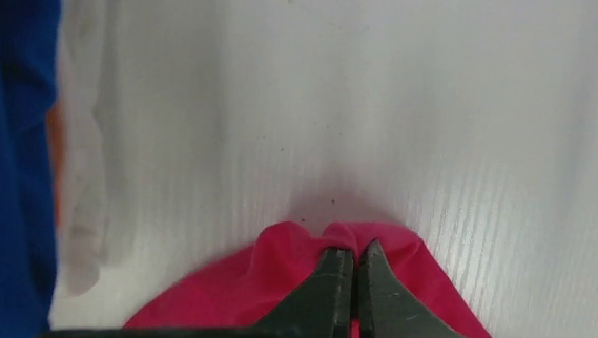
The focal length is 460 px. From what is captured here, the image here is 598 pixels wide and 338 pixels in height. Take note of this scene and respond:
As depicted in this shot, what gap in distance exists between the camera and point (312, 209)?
18.4 cm

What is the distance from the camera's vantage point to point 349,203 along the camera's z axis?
7.23 inches

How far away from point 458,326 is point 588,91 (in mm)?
113

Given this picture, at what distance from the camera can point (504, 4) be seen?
0.176 m

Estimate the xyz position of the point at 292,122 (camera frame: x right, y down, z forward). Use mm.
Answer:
(-2, -18, 181)

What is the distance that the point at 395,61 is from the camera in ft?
0.586

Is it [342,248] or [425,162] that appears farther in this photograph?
[425,162]

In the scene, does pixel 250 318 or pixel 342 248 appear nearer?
pixel 342 248

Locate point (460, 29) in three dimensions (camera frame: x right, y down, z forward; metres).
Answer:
(0.065, -0.056, 0.177)

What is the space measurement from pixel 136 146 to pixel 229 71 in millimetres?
46

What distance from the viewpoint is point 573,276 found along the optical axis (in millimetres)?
186

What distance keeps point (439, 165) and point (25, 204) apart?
0.461 feet

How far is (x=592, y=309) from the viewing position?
0.615 ft

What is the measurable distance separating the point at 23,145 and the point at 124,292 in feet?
0.270

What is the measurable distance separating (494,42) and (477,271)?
0.096 m

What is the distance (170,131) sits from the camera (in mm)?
182

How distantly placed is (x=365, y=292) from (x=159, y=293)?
0.387 ft

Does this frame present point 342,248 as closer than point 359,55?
Yes

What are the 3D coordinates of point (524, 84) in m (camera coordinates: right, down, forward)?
(0.093, -0.035, 0.178)

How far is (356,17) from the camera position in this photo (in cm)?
17.8

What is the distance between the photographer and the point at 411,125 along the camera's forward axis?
18.1cm
